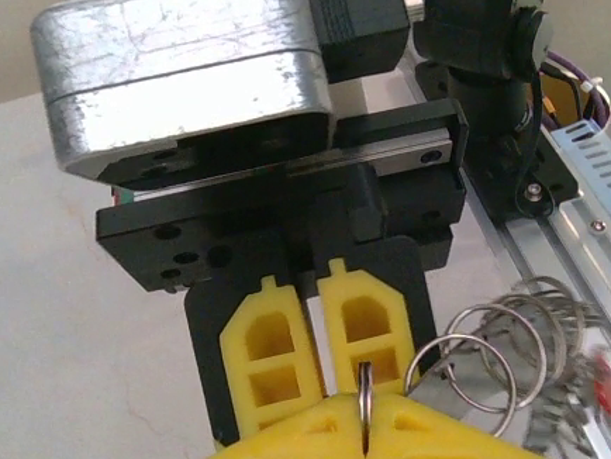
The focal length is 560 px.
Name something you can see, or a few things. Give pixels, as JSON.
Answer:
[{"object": "keyring", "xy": [515, 354]}, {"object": "thin wire ring", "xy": [365, 390]}]

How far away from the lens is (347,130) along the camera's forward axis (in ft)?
0.465

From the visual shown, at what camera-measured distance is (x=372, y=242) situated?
0.134 meters

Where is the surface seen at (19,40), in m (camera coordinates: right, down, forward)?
(-0.329, -0.219, 0.662)

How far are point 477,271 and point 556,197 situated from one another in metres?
0.084

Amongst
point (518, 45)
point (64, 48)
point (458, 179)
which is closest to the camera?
point (64, 48)

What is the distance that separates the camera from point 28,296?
0.458m

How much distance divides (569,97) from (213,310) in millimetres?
424

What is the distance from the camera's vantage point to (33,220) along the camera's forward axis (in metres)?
0.513

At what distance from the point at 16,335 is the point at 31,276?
0.178 feet

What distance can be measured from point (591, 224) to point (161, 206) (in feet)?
1.103

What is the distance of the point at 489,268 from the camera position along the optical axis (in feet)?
1.234

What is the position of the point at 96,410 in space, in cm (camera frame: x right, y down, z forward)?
(-13.8, 12.0, 38.2)

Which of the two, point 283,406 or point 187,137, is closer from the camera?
point 187,137

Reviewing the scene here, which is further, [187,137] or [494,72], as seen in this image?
[494,72]

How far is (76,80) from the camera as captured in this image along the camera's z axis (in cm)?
7.9

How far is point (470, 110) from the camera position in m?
0.406

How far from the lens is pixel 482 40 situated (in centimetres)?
34.2
